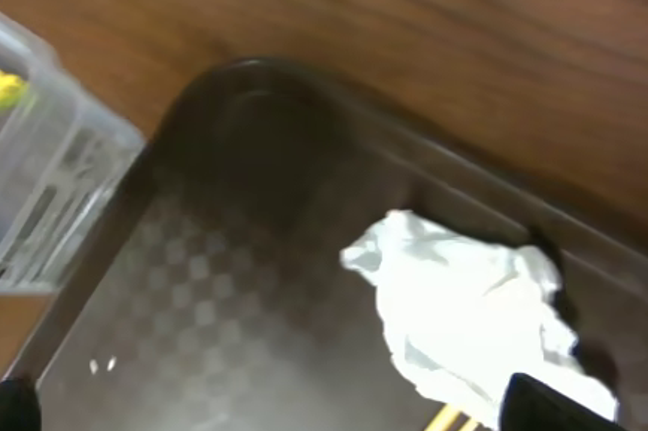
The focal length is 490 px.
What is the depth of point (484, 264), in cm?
20.8
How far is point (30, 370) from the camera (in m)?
0.285
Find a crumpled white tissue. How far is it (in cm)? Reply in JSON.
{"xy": [469, 324], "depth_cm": 20.7}
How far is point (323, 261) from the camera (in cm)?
24.7
